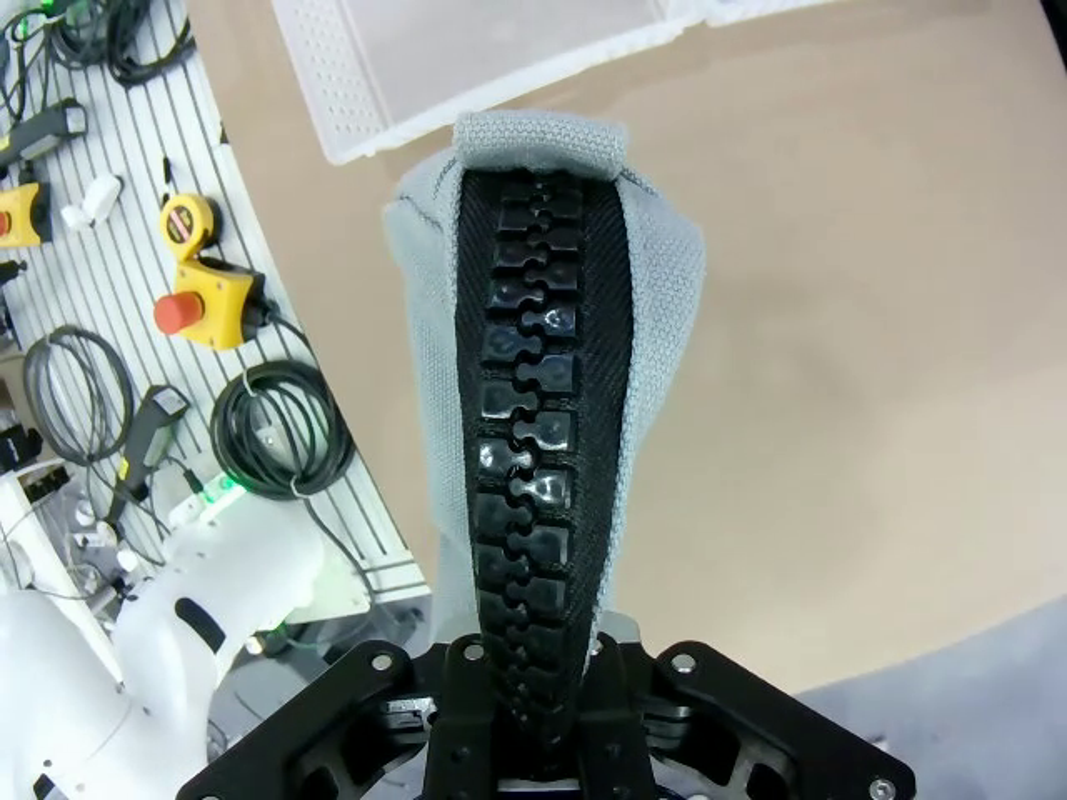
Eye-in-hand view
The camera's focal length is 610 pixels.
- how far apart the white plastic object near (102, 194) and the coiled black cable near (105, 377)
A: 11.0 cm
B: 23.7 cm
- B
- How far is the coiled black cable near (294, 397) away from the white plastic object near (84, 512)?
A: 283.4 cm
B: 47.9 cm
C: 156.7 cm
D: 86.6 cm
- B
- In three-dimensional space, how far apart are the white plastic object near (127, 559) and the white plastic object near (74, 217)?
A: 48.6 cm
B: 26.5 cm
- A
